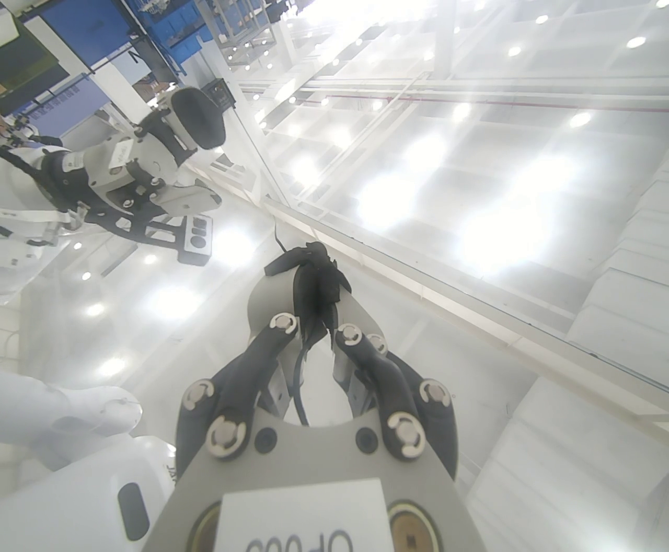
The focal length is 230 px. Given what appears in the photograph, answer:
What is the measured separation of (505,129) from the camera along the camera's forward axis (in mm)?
3744

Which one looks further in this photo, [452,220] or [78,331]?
[78,331]

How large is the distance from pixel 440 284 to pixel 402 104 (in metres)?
3.873

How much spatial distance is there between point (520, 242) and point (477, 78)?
3037 mm

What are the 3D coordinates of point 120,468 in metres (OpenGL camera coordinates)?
(-0.298, -0.288, -0.345)

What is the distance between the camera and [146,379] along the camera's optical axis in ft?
13.731

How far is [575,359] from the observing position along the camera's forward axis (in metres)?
2.816

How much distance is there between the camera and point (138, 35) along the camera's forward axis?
13.476ft

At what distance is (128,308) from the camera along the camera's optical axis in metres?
4.743

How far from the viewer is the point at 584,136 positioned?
10.563ft

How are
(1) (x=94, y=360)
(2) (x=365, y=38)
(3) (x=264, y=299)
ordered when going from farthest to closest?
(2) (x=365, y=38)
(1) (x=94, y=360)
(3) (x=264, y=299)

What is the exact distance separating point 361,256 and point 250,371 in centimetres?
446.8

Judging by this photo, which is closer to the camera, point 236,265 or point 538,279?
point 538,279

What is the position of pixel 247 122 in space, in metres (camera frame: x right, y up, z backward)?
(-1.653, 3.385, -5.188)

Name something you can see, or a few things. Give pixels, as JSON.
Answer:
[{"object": "black zip tie", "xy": [297, 382]}]

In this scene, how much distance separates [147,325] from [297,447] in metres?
5.748

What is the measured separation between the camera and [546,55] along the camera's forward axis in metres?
3.568

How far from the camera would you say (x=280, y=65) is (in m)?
5.604
